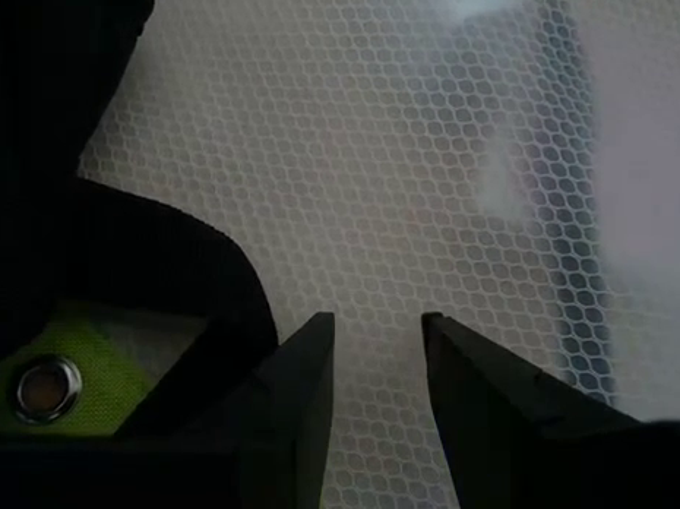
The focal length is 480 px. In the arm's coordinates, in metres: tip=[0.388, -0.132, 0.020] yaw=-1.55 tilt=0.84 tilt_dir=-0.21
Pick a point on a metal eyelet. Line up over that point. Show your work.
Metal eyelet: pixel (41, 389)
Going straight down, the gripper lands at: (352, 348)
Offset right in the image ≈ -0.073 m
Offset up in the image ≈ -0.011 m
Image right, in the arm's axes = (cos(yaw), sin(yaw)) = (cos(-1.55), sin(-1.55)) = (0.021, -1.000)
Image up, in the arm's axes = (-sin(yaw), cos(yaw)) = (1.000, 0.021)
Move = offset right × image right + offset up × image up = -0.073 × (0.021, -1.000) + (-0.011) × (1.000, 0.021) = (-0.013, 0.073) m
Goal = tip + move = (0.388, -0.132) + (-0.013, 0.073) = (0.375, -0.059) m
Distance to move = √((-0.013)² + 0.073²) = 0.074 m
Lined up to begin with (within 0.02 m)? 0.074 ≥ 0.02, so no
